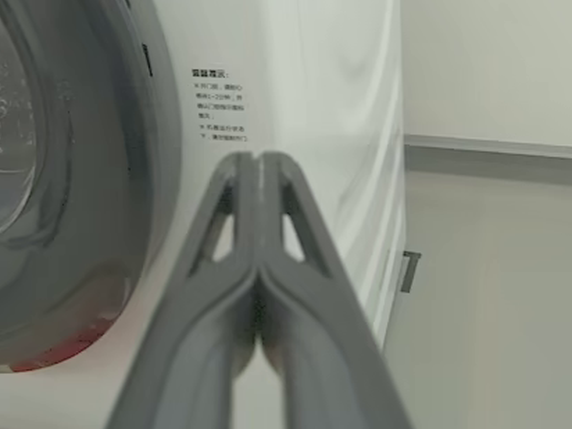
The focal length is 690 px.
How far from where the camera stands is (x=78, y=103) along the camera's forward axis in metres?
0.352

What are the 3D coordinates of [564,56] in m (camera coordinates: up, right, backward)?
(0.204, 0.358, -0.890)

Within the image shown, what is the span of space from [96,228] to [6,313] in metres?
0.123

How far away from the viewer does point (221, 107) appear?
0.362 m

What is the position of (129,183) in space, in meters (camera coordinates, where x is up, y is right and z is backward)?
(0.016, -0.084, -0.361)

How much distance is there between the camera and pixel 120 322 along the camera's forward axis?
49.1 cm

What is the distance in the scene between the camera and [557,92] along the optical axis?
92.5 centimetres

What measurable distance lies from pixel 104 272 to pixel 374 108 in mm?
312

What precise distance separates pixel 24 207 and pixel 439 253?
61.3 cm

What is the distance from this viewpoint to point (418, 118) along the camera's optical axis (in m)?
1.014

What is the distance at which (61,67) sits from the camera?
1.120 feet

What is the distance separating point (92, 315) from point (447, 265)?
1.862ft

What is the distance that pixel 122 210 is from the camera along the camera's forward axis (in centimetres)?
37.4

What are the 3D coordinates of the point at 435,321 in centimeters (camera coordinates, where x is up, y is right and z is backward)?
(-12.0, 16.8, -82.3)

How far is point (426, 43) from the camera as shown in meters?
0.934

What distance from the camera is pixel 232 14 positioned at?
327 mm

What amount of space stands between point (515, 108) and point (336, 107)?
569 millimetres
